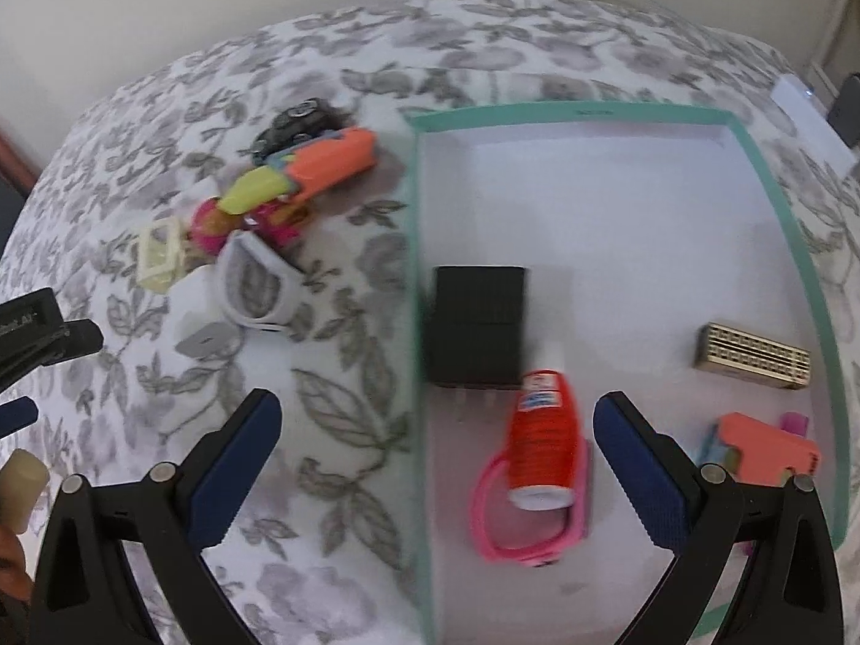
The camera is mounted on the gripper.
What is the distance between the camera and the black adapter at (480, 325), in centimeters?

Approximately 15.4 centimeters.

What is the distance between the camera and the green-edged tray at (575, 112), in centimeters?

Approximately 20.7 centimeters.

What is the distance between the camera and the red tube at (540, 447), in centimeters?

Approximately 11.7 centimeters.

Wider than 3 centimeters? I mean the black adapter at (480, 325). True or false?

True

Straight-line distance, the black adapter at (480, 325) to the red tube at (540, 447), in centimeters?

Somewhere around 5.6 centimeters.

